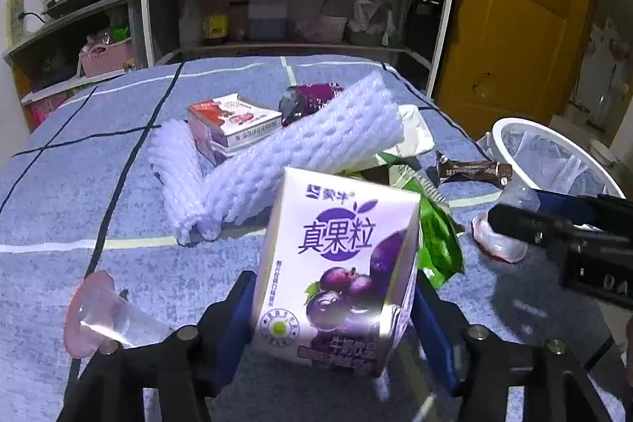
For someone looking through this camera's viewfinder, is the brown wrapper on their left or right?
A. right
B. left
A
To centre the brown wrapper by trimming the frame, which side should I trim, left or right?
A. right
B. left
B
